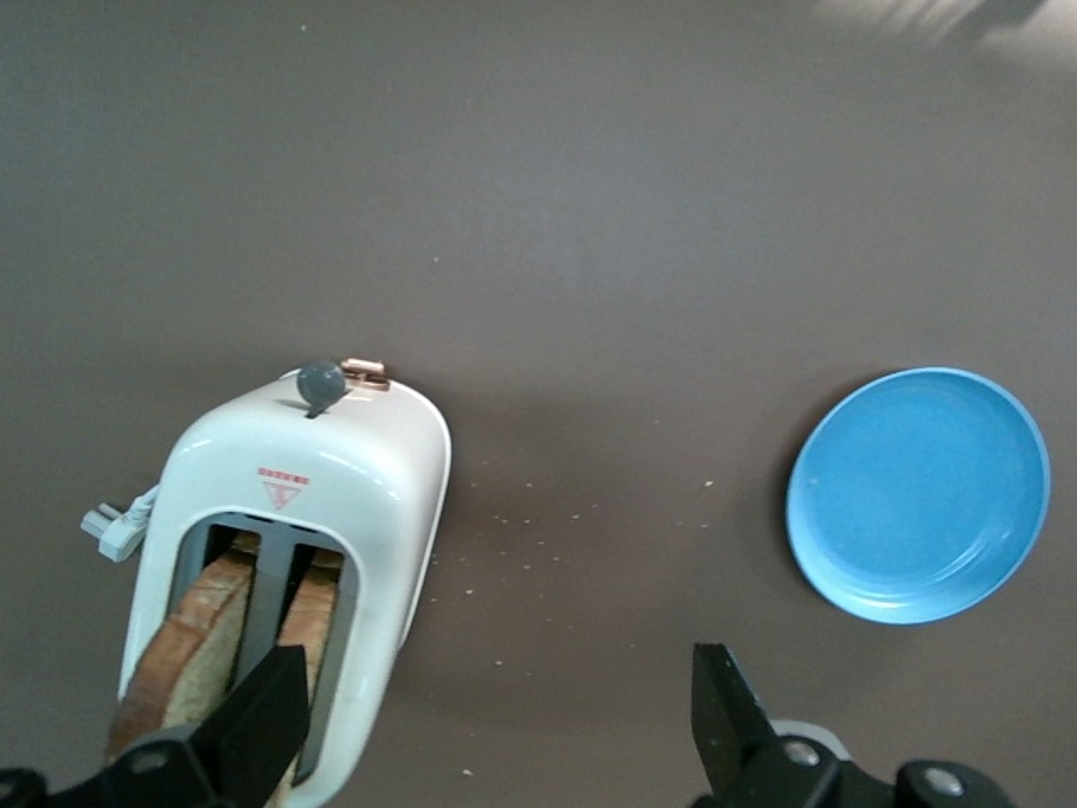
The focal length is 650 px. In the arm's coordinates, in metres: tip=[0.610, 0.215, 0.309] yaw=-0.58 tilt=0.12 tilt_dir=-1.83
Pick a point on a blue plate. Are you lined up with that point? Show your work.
Blue plate: at (921, 480)
Going straight down, the gripper lands at: (512, 407)
Gap right in the image ≈ 0.312 m
Gap up in the image ≈ -0.066 m
Image right, in the arm's axes = (cos(yaw), sin(yaw)) = (cos(-0.58), sin(-0.58)) = (0.836, -0.548)
Image up, in the arm's axes = (-sin(yaw), cos(yaw)) = (0.548, 0.836)
Move = gap right × image right + gap up × image up = 0.312 × (0.836, -0.548) + (-0.066) × (0.548, 0.836) = (0.225, -0.226) m
Target = tip + move = (0.610, 0.215) + (0.225, -0.226) = (0.835, -0.011) m
Distance to move = √(0.225² + (-0.226)²) = 0.319 m
Lined up (within 0.02 m)? 0.319 ≥ 0.02, so no
